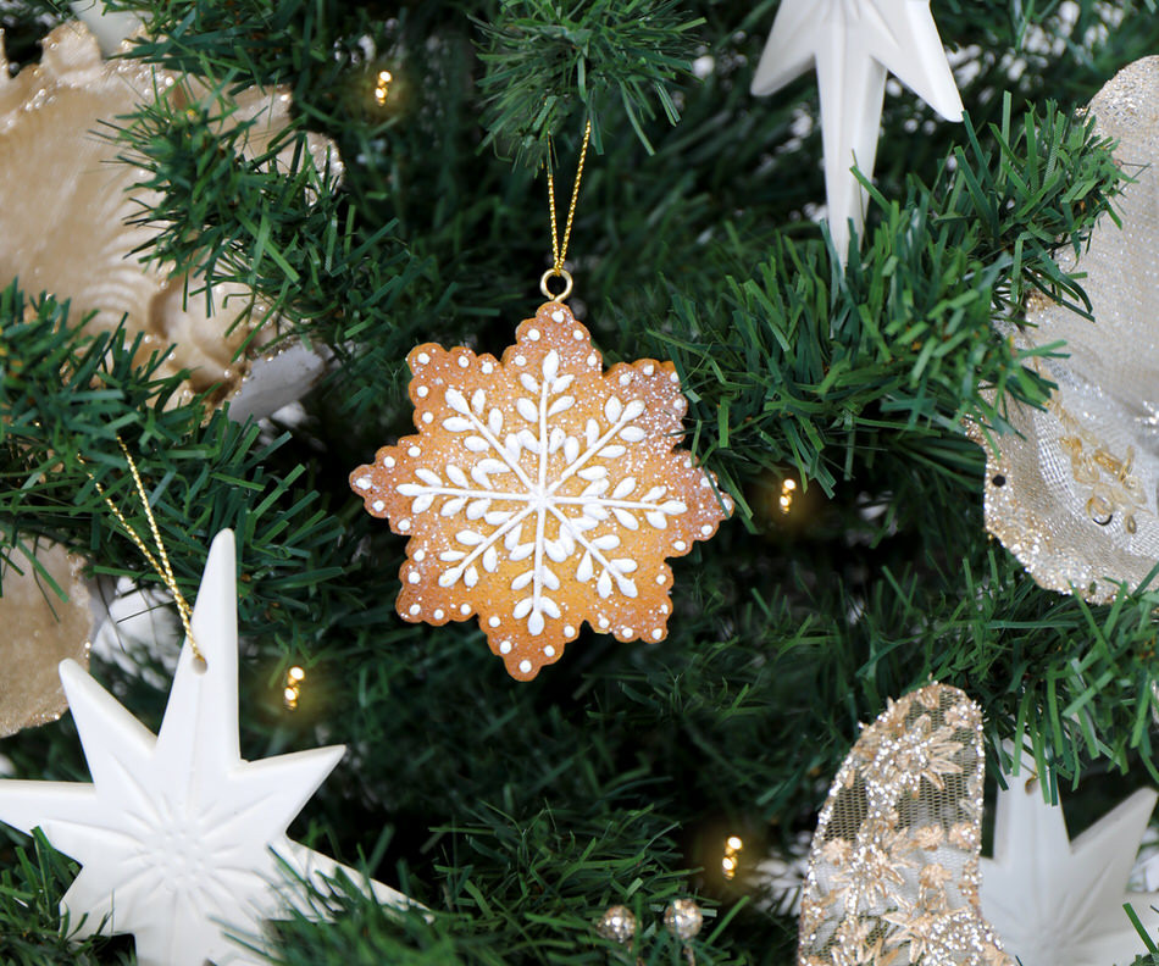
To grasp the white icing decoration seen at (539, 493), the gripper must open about 0.07m.
